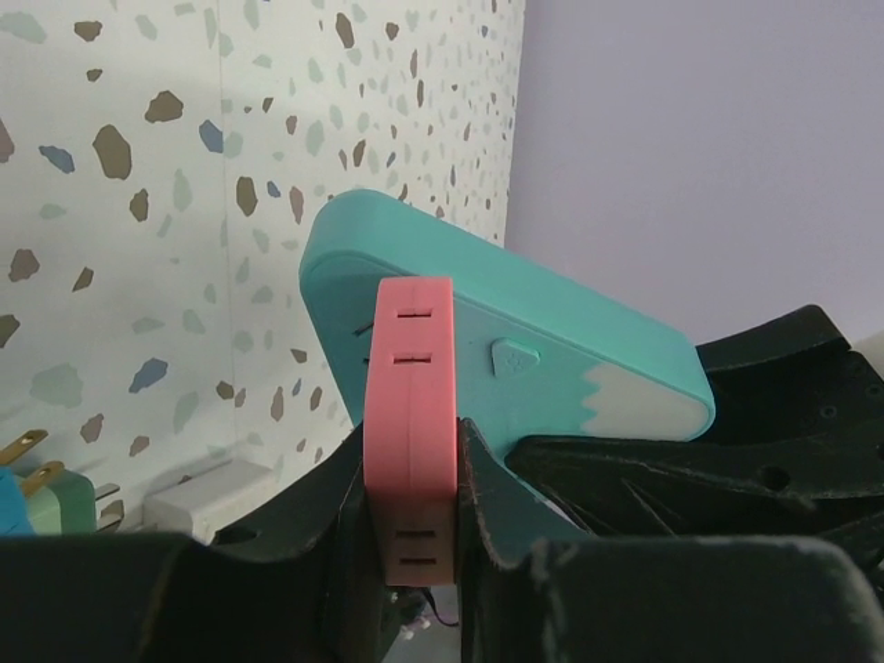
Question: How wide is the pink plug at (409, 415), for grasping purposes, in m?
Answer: roughly 0.018 meters

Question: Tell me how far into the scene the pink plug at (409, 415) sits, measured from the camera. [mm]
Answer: About 103 millimeters.

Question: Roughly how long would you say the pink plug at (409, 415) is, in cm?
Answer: It's about 6.9 centimeters long.

